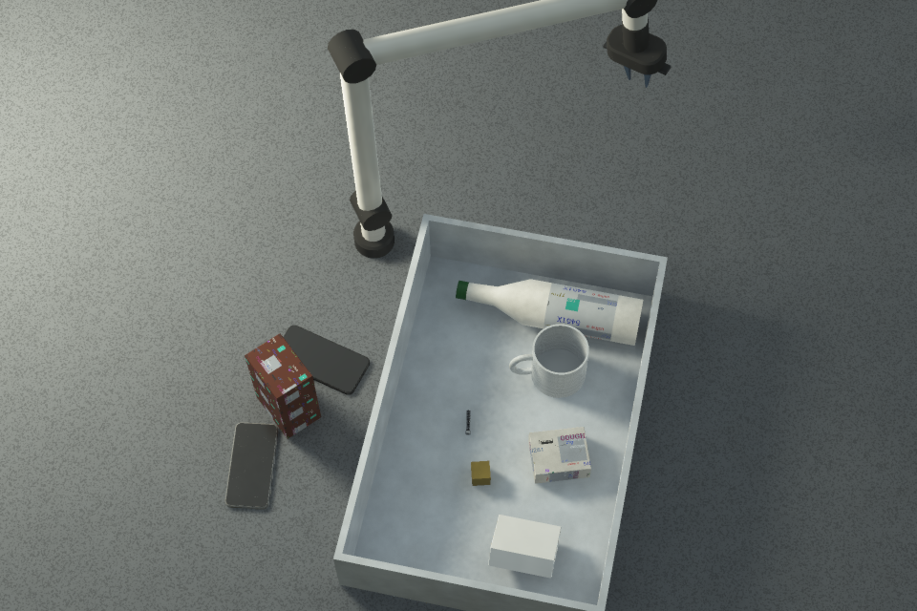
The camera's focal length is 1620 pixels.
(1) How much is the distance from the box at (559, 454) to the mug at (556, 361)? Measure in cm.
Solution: 18 centimetres
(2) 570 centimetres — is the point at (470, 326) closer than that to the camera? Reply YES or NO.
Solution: YES
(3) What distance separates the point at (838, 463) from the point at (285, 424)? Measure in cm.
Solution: 87 centimetres
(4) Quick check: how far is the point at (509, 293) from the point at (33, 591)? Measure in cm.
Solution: 87 centimetres
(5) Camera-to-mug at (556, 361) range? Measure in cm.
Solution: 263 centimetres
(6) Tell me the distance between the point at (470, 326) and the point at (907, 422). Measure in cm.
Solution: 72 centimetres
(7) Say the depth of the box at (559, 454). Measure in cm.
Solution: 252 centimetres
